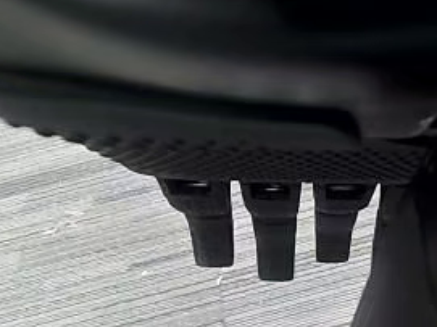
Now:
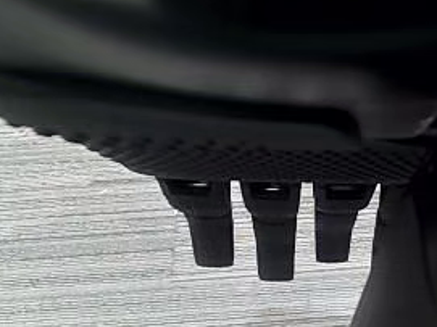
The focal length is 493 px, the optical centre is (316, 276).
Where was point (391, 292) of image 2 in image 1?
on the gripper
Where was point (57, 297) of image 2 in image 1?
out of view
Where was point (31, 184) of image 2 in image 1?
[71, 278]
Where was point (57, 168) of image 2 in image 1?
[93, 257]
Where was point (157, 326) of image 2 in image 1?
out of view
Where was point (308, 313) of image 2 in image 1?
out of view
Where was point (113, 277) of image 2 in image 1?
out of view
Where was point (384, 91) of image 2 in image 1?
on the gripper
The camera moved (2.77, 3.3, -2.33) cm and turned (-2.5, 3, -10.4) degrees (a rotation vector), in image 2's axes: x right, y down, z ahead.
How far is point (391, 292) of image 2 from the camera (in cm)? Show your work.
Match in image 1: it moves with the camera, so can't triangulate
Depth by eye ~ 6.5 cm
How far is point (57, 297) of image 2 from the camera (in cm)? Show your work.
Match in image 1: out of view, so can't triangulate
Depth by eye ~ 52.6 cm
